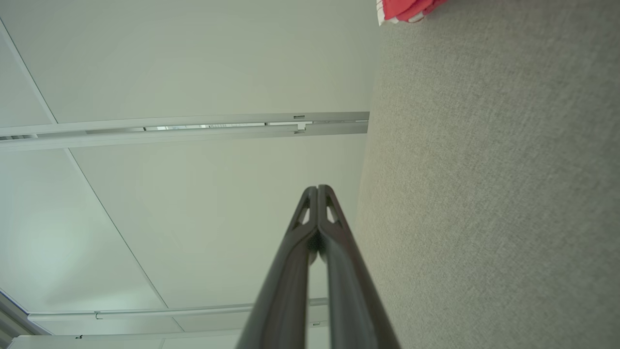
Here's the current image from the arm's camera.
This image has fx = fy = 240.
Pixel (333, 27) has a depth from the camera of 0.607 m.
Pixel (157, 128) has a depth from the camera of 0.677 m.
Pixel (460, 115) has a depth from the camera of 0.178 m.
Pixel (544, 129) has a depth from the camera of 0.121 m.
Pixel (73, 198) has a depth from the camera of 0.739 m.
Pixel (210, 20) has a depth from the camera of 0.568 m.
